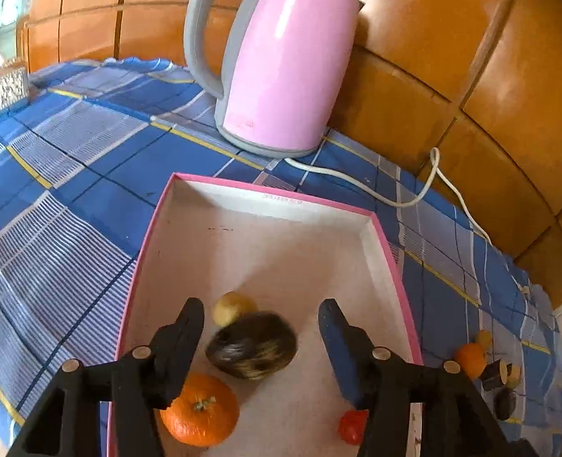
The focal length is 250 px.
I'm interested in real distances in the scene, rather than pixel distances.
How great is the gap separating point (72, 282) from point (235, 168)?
0.192 meters

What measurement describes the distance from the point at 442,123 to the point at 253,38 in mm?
346

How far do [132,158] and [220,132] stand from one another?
0.113 meters

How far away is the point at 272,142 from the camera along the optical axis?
27.8 centimetres

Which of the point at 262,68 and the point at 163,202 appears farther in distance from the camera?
the point at 262,68

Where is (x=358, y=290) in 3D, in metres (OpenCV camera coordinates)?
(0.066, 0.051, 0.203)

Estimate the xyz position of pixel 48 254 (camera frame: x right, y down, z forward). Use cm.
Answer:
(-17.7, 1.8, 13.2)

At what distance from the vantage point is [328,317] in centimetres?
10.1

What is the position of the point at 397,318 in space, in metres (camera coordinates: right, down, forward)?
(0.092, 0.068, 0.175)

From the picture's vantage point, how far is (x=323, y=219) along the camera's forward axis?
230 millimetres

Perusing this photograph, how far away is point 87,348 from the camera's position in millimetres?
108

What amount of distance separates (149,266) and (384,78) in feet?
1.413

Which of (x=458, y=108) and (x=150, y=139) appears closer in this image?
(x=150, y=139)

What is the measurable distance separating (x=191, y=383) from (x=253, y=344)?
3.6 centimetres

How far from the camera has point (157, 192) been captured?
209 millimetres

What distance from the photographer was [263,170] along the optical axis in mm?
272

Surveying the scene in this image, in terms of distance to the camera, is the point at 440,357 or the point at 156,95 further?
the point at 156,95

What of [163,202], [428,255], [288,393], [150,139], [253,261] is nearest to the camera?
[288,393]

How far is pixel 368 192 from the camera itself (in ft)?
1.023

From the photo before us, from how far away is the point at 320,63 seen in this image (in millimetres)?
221

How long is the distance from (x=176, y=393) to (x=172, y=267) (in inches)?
4.33

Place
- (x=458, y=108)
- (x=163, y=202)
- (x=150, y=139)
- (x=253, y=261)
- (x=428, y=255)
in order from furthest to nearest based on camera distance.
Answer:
(x=458, y=108) > (x=428, y=255) > (x=150, y=139) > (x=253, y=261) > (x=163, y=202)

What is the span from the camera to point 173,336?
77 mm
